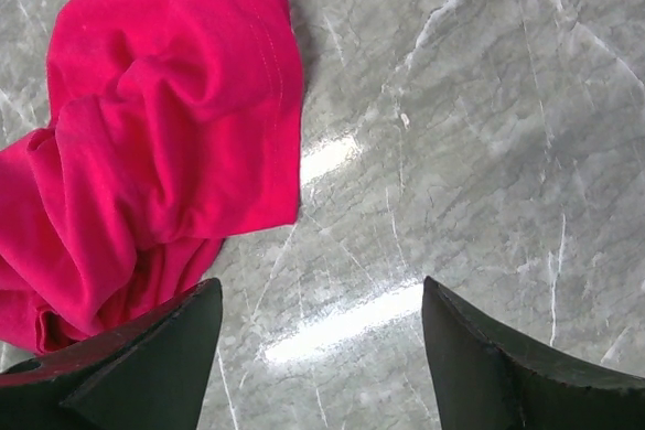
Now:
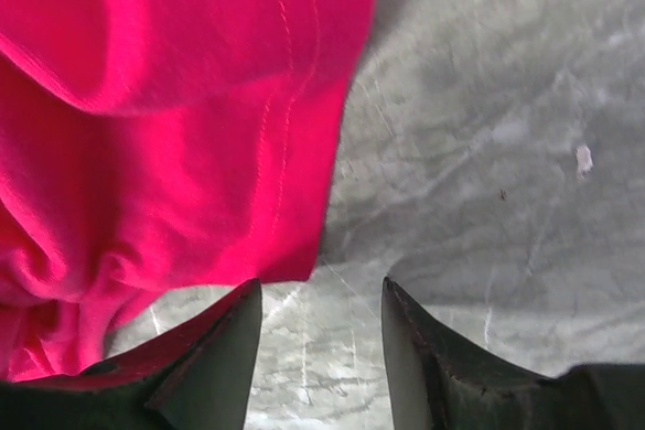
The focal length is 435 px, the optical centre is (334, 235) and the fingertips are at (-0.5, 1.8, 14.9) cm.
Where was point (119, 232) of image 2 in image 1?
[197, 193]
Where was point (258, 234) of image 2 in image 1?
[265, 196]
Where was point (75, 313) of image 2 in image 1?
[161, 263]
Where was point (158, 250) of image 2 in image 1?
[215, 207]
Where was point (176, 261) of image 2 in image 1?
[224, 215]
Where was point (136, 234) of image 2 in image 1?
[205, 195]
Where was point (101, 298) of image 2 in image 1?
[180, 249]
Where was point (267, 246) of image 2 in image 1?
[270, 203]
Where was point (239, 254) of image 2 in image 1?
[257, 209]
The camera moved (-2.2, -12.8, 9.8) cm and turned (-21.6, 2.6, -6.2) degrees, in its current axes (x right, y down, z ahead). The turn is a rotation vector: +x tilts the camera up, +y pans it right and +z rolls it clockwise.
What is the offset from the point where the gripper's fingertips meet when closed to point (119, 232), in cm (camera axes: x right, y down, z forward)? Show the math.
Same point in image 1: (197, 193)
Lens distortion: small
Corrected for the turn = (197, 193) rotated by (21.6, -2.6, 6.2) degrees = (172, -9)
Parallax in y = -9 - 232 = -241 px
Pixels from centre = -9 - 235 = -244 px
Depth = (focal length * move down - pixels from centre * move ahead) / parallax = (435 * (-12.8) - (-244) * 9.8) / (-241) = (-5568 - (-2391.2)) / (-241) = -3176.8 / (-241) = 13.2 cm
Right of the camera = (x - centre x) * depth / focal length = (119 - 334) * 13.2 / 435 = -6.5 cm
Down from the camera = (y - centre y) * depth / focal length = (232 - 235) * 13.2 / 435 = -0.1 cm
From the fingertips = (right, down, depth) - fingertips = (-6.5, -0.1, 13.2) - (-0.5, 1.8, 14.9) = (-6.0, -1.9, -1.7) cm
Between the fingers? no
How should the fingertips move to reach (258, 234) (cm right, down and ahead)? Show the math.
Same point in image 1: (265, 196)
Lens distortion: small
Corrected for the turn = (265, 196) rotated by (21.6, -2.6, 6.2) degrees = (250, 5)
Parallax in y = 5 - 234 = -229 px
Pixels from centre = 5 - 235 = -230 px
Depth = (focal length * move down - pixels from centre * move ahead) / parallax = (435 * (-12.8) - (-230) * 9.8) / (-229) = (-5568 - (-2254)) / (-229) = -3314 / (-229) = 14.5 cm
Right of the camera = (x - centre x) * depth / focal length = (258 - 334) * 14.5 / 435 = -2.5 cm
Down from the camera = (y - centre y) * depth / focal length = (234 - 235) * 14.5 / 435 = 0.0 cm
From the fingertips = (right, down, depth) - fingertips = (-2.5, 0.0, 14.5) - (-0.5, 1.8, 14.9) = (-2.0, -1.8, -0.4) cm
Between the fingers? maybe
